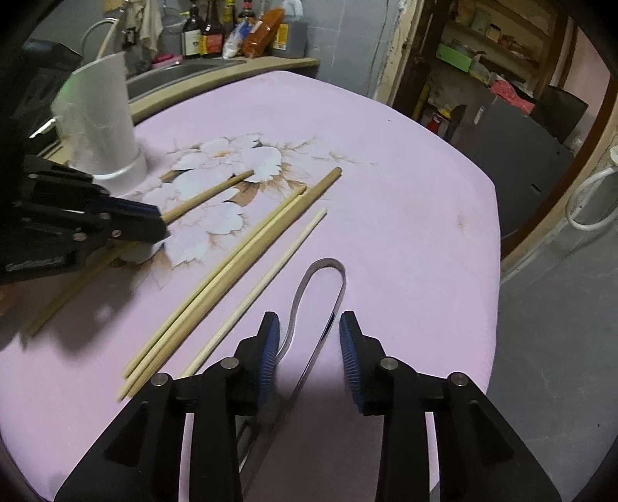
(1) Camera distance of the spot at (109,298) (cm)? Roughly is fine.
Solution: roughly 12 centimeters
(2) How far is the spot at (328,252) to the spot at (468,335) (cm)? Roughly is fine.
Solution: roughly 12 centimeters
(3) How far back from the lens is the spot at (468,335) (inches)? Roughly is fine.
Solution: roughly 5 inches
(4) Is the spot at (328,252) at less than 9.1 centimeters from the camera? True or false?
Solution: false
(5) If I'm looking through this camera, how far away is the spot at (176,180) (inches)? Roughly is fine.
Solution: roughly 7 inches
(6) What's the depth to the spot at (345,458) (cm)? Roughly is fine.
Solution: roughly 9 centimeters
